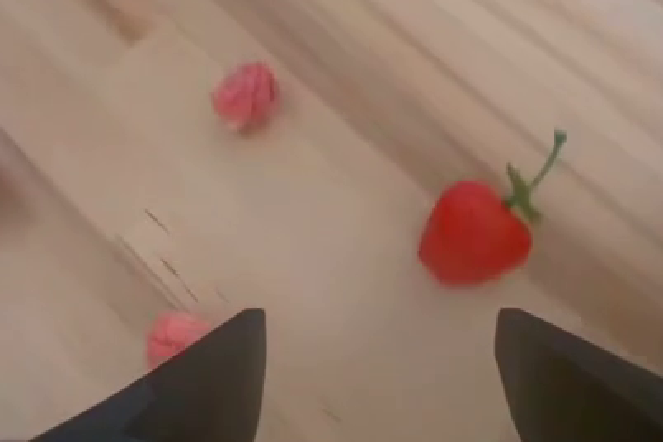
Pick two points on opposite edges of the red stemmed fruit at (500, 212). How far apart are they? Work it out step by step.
Real size ≈ 3.2 cm
Endpoints: (485, 183), (525, 257)
Size in pixels = sqrt((525 - 485)^2 + (257 - 183)^2) = 84 px
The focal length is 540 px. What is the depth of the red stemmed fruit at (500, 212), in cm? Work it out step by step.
Distance from the camera = focal length * real size / size in pixels = 540 * 3.2 / 84 = 20.6 cm
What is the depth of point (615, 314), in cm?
22.2
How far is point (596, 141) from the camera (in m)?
0.238
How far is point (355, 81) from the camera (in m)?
0.248
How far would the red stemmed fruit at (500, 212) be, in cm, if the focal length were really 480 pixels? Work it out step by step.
Distance from the camera = focal length * real size / size in pixels = 480 * 3.2 / 84 = 18.3 cm
